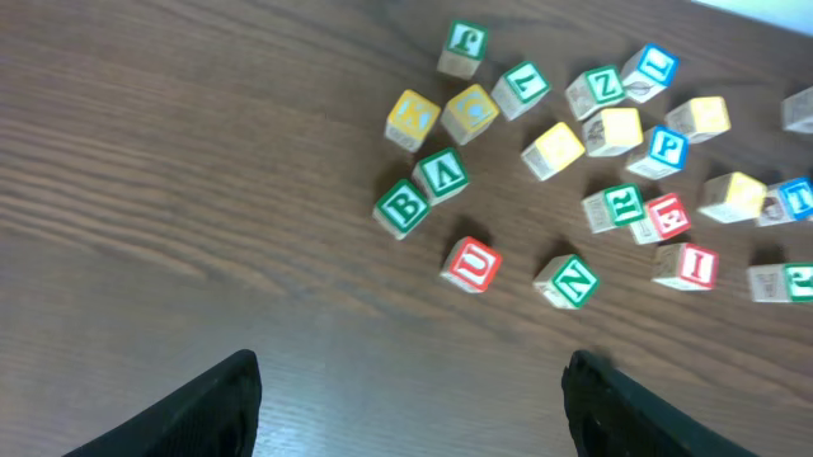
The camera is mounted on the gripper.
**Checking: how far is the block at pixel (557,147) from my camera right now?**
31.6 cm

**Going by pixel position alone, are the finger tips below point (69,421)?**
no

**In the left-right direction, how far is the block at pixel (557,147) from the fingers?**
right: 11.3 cm

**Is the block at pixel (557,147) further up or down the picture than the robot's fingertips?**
up

